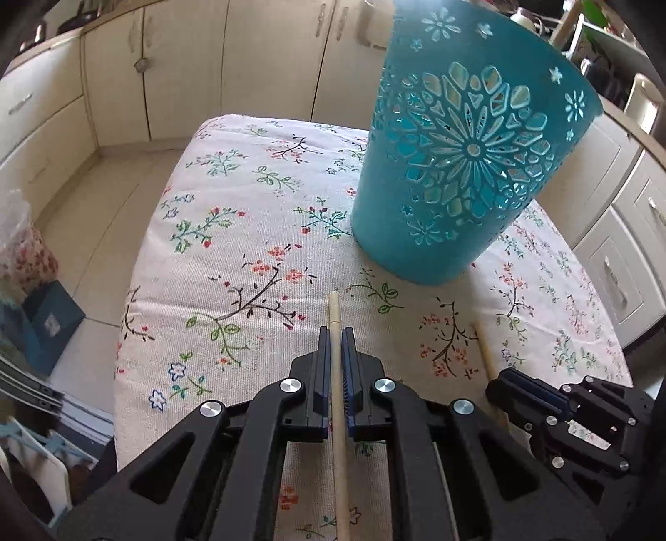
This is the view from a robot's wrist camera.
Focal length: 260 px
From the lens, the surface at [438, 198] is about 11.0 cm away.
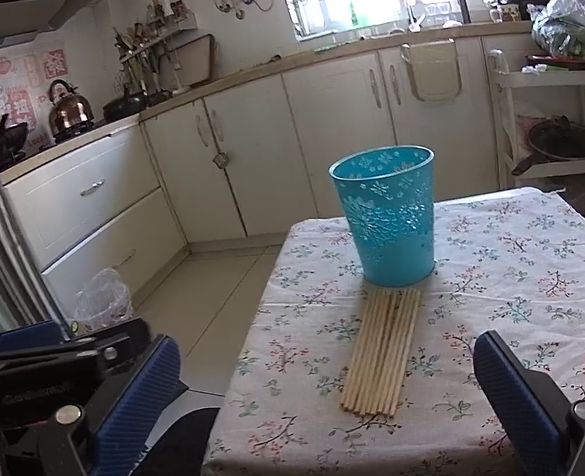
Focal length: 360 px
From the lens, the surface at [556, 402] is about 6.5 cm away.
